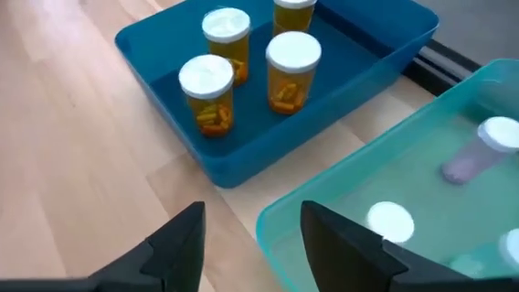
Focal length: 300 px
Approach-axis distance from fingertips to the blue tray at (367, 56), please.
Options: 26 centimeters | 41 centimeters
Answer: 26 centimeters
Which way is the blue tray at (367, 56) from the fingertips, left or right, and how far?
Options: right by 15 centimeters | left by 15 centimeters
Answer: right by 15 centimeters
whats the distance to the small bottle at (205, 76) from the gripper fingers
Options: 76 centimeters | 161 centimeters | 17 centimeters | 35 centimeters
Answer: 17 centimeters
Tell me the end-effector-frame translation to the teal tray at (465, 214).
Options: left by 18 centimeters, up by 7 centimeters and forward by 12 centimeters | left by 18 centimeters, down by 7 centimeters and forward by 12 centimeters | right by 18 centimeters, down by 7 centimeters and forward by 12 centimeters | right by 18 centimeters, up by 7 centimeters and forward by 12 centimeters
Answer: right by 18 centimeters, down by 7 centimeters and forward by 12 centimeters
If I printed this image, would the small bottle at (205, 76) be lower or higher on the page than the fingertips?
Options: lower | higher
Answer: higher
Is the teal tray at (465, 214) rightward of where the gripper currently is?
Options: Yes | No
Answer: Yes
